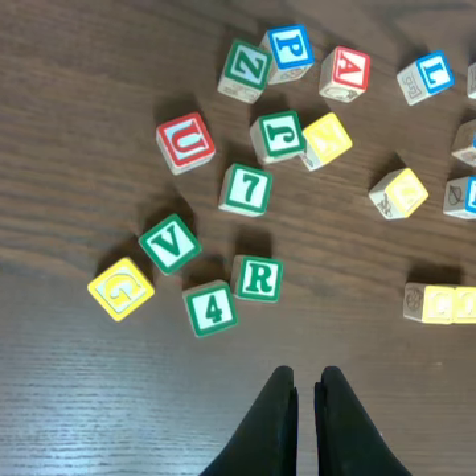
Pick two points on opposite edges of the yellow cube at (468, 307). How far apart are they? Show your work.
Actual span: about 3.0 cm
Endpoints: (468, 287), (468, 323)
Span in the image = 323 - 287 = 36 px
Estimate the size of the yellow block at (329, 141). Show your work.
Actual span: about 2.9 cm
Endpoints: (316, 122), (338, 155)
Span in the image = sqrt((338 - 316)^2 + (155 - 122)^2) = 40 px
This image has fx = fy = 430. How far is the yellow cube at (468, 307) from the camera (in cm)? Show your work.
Depth = focal length * actual span / span in the image = 430 * 3.0 / 36 = 35.8 cm
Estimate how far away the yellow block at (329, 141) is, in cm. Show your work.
Depth = focal length * actual span / span in the image = 430 * 2.9 / 40 = 31.2 cm
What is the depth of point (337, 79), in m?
0.326
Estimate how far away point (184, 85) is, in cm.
31.8
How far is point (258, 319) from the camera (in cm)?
33.2
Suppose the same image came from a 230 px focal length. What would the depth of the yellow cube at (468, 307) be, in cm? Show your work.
Depth = focal length * actual span / span in the image = 230 * 3.0 / 36 = 19.2 cm
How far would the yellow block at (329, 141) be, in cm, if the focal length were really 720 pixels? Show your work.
Depth = focal length * actual span / span in the image = 720 * 2.9 / 40 = 52.2 cm
